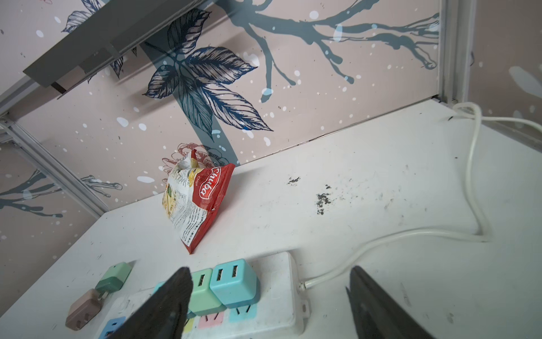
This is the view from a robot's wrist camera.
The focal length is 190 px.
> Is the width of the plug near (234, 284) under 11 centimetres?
Yes.
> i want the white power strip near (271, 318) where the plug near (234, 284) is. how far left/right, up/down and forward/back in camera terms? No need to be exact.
Left 4 centimetres, up 4 centimetres, back 0 centimetres.
